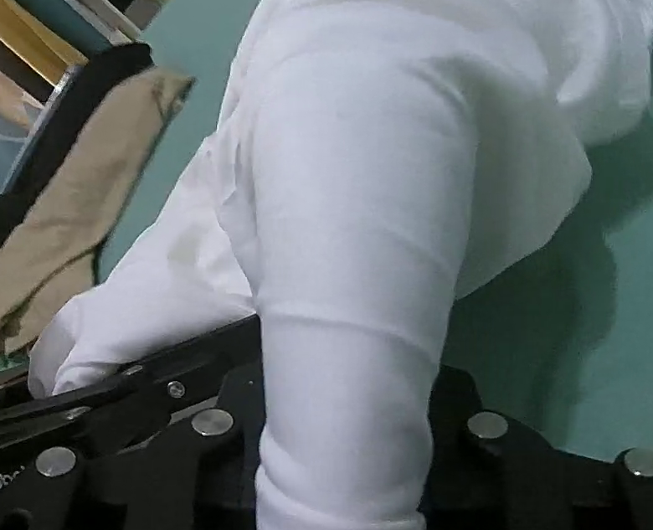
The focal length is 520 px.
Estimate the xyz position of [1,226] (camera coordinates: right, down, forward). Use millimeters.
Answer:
(-305, -27, 416)

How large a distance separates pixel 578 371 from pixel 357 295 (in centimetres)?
11.1

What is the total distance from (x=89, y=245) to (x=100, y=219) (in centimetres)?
2.7

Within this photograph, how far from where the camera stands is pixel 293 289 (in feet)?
0.22

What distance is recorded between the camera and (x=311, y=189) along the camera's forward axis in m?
0.07

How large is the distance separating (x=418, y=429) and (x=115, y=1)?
198.2cm

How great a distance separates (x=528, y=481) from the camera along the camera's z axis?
0.209 feet

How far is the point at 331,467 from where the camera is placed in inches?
2.33

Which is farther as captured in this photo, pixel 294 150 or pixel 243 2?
pixel 243 2

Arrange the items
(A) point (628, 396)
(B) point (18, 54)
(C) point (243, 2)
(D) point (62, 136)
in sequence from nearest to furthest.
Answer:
(A) point (628, 396) → (D) point (62, 136) → (C) point (243, 2) → (B) point (18, 54)

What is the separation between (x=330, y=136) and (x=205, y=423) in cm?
4.6

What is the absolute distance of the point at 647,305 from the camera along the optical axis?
5.35 inches

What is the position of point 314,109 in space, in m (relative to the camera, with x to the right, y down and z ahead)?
(-0.002, -0.021, 0.069)

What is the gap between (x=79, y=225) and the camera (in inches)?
15.86

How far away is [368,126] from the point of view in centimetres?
6.8

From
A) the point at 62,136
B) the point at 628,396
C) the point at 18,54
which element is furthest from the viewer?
the point at 18,54

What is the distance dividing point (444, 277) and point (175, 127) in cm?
42.1

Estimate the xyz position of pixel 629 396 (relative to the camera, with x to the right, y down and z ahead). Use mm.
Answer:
(86, 41, 128)

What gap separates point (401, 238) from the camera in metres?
0.07

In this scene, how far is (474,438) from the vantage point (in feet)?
0.24

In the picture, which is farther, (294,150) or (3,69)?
(3,69)

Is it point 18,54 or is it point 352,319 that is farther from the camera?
point 18,54

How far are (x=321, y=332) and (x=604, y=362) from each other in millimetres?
114
